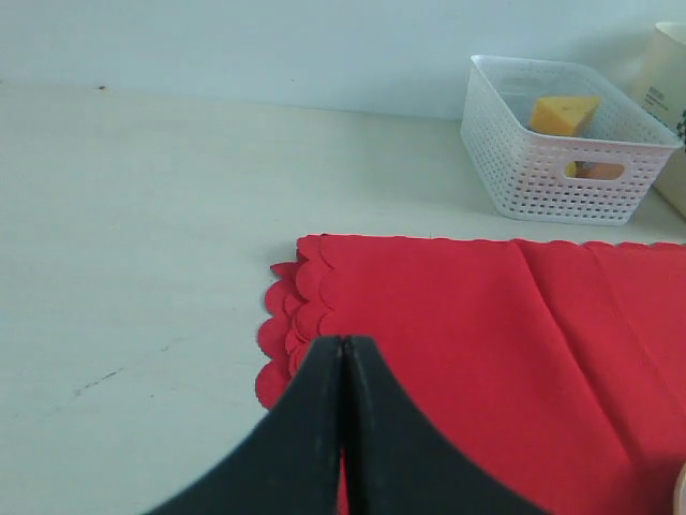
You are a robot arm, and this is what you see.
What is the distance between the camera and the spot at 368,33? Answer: It's about 0.612 m away.
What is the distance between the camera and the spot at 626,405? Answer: It's about 0.323 m away.
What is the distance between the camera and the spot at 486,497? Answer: It's about 0.061 m away.
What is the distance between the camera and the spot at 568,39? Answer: It's about 0.621 m away.
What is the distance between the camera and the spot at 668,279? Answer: It's about 0.436 m away.
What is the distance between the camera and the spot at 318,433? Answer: It's about 0.077 m away.
